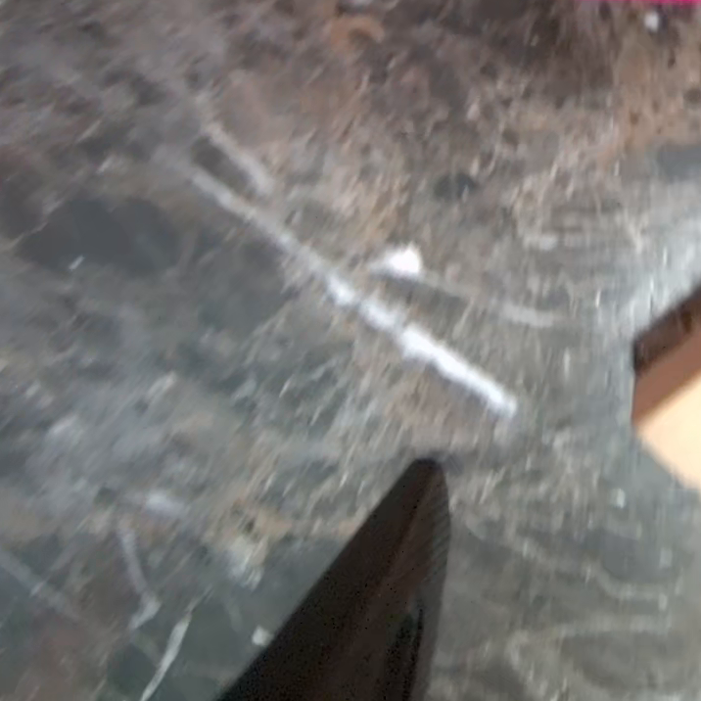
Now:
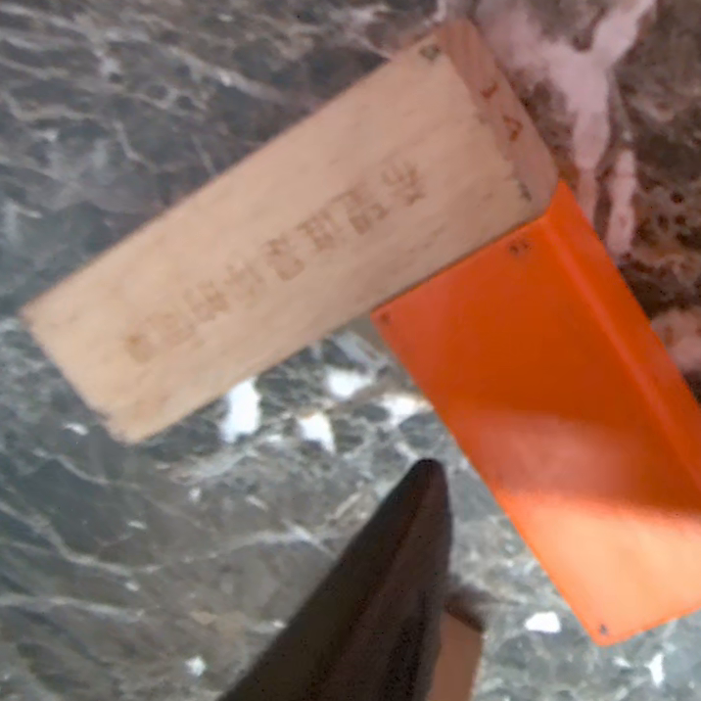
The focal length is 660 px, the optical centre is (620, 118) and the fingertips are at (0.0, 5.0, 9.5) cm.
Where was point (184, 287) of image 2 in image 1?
out of view
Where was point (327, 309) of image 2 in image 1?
out of view
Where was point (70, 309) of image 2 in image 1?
[672, 421]
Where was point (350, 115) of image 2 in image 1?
out of view
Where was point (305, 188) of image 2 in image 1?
out of view
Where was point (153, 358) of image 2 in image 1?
out of view
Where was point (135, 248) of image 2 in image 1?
out of view
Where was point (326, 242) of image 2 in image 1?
out of view
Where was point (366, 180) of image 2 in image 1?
out of view
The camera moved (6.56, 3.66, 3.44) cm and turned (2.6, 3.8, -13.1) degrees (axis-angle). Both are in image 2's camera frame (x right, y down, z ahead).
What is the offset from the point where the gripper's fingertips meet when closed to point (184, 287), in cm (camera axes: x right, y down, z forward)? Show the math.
Match in image 1: out of view, so can't triangulate
Depth by eye: about 9.1 cm
Right of the camera = (x - centre x) * depth / focal length = (184 - 620) * 9.1 / 660 = -6.0 cm
Down from the camera = (y - centre y) * depth / focal length = (287 - 118) * 9.1 / 660 = 2.3 cm
Offset = (right, down, depth) - fingertips = (-6.0, 2.3, 9.1) - (0.0, 5.0, 9.5) = (-6.0, -2.7, -0.4) cm
Between the fingers? no
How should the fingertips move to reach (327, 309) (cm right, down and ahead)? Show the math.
Match in image 1: out of view, so can't triangulate
Depth by eye: about 9.1 cm
Right of the camera = (x - centre x) * depth / focal length = (327 - 620) * 9.1 / 660 = -4.0 cm
Down from the camera = (y - centre y) * depth / focal length = (309 - 118) * 9.1 / 660 = 2.6 cm
Offset = (right, down, depth) - fingertips = (-4.0, 2.6, 9.1) - (0.0, 5.0, 9.5) = (-4.0, -2.4, -0.4) cm
Between the fingers? no
